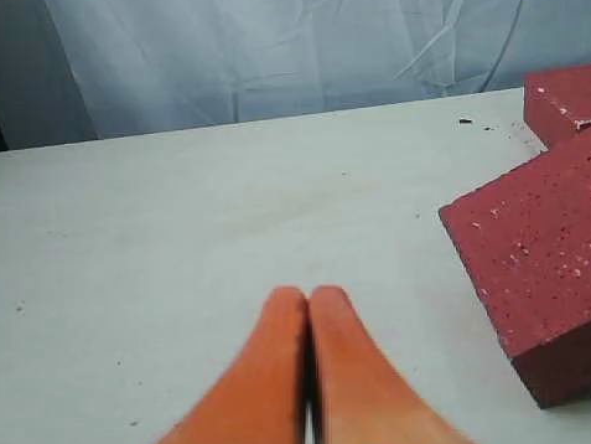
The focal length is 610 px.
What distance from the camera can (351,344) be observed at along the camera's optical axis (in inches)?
3.68

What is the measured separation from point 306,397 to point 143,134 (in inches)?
28.33

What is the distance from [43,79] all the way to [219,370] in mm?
524

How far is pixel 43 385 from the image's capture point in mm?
394

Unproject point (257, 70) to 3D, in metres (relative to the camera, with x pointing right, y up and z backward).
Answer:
(-0.046, 0.183, -0.724)

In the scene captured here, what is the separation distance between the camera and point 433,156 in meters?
0.57

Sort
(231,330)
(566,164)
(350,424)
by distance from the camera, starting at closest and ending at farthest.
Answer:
(350,424) → (566,164) → (231,330)

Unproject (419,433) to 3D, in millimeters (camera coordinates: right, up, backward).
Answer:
(14, -24, -71)

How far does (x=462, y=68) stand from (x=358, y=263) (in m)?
0.38

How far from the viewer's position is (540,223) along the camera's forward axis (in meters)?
0.35

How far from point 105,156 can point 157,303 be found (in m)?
0.29

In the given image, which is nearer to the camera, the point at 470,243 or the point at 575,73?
the point at 470,243

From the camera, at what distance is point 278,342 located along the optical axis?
0.09 meters

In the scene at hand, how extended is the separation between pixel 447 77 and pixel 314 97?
0.16 metres

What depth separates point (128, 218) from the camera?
0.55 metres

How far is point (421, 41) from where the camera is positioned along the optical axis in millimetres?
703

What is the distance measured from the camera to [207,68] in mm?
725

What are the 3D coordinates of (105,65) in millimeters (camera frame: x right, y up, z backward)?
(-228, 189, -726)

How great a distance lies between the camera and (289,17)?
2.260 feet

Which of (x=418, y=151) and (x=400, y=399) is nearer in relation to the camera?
(x=400, y=399)

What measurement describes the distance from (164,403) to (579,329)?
22.9 cm

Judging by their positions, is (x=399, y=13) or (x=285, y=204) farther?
(x=399, y=13)

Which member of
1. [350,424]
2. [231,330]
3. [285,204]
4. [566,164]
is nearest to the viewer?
[350,424]
